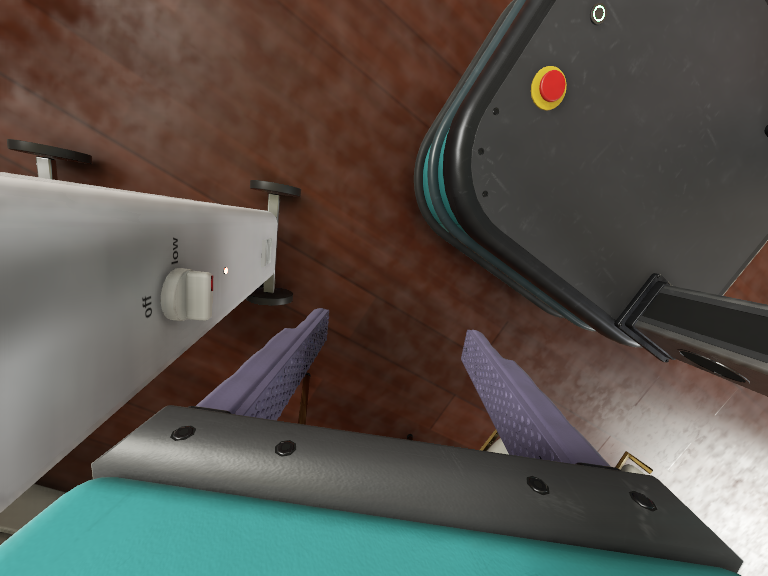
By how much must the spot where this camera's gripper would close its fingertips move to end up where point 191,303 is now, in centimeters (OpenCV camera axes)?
(-14.1, -2.4, -1.5)

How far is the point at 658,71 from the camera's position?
0.364m

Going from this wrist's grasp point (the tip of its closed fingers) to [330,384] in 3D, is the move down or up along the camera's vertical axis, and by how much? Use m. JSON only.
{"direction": "down", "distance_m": 0.205}

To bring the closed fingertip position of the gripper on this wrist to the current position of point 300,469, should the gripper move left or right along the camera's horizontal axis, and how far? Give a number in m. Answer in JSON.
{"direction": "left", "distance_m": 0.027}

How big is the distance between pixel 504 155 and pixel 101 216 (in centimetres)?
39.0

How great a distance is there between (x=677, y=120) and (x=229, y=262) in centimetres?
61.0

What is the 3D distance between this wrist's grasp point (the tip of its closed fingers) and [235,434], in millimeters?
146

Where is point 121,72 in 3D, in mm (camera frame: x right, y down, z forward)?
(-456, -374, 483)

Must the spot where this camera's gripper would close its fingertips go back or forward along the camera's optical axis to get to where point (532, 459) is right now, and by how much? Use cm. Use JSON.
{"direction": "back", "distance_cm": 13.4}

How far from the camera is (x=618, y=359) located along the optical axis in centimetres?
82.7

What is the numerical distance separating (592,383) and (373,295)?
724 millimetres

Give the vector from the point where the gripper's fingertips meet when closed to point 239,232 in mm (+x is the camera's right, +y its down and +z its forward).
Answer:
(-169, -96, 104)

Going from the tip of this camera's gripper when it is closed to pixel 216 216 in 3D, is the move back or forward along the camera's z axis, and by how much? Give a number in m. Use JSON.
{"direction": "forward", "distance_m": 0.047}

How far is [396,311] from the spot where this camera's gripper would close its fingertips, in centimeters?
46.9

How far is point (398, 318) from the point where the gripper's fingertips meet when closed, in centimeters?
47.5

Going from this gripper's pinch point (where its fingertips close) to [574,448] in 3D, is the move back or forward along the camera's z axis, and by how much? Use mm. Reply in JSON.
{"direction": "back", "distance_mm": 113}

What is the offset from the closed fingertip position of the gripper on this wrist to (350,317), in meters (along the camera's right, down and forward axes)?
(-0.088, 0.035, 0.452)

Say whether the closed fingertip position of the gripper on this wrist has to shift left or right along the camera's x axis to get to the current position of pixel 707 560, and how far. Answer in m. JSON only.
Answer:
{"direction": "right", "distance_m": 0.053}

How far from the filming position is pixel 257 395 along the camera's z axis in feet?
0.323

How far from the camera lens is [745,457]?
1047 millimetres
